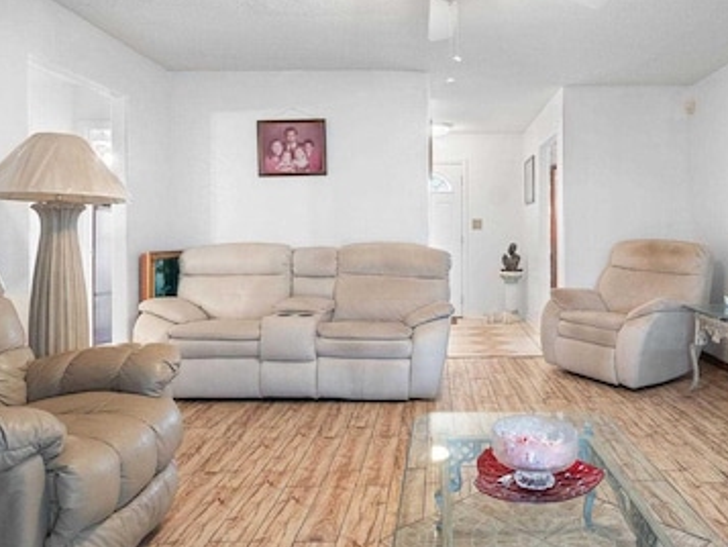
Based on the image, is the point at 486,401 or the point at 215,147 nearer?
the point at 486,401

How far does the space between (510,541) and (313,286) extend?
3226 millimetres

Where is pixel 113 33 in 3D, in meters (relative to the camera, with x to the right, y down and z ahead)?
(-1.64, -1.61, 4.18)

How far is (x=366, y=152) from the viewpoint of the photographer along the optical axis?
194 inches

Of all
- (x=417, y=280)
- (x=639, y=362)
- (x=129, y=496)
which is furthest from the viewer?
(x=417, y=280)

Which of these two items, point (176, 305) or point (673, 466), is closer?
point (673, 466)

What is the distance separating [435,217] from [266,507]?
5.69 m

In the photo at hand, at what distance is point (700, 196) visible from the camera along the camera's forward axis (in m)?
4.80

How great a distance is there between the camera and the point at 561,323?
439 cm

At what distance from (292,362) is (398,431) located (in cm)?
96

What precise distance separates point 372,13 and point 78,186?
6.22ft

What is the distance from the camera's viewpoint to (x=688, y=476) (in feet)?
8.25

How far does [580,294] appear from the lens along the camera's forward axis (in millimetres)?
4502

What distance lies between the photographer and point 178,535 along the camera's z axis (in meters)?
2.33

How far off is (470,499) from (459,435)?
46cm

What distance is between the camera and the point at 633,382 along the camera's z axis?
381 centimetres

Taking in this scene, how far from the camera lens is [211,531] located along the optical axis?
2.34m

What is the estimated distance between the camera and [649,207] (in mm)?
5047

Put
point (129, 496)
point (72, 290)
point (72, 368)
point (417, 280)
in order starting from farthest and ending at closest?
point (417, 280)
point (72, 290)
point (72, 368)
point (129, 496)

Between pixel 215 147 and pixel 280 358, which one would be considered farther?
pixel 215 147

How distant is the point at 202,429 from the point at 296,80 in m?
2.87

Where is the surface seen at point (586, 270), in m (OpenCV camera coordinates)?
(2.01, -0.03, 5.11)

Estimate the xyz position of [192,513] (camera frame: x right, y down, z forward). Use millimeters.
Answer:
(-649, 933, 2503)
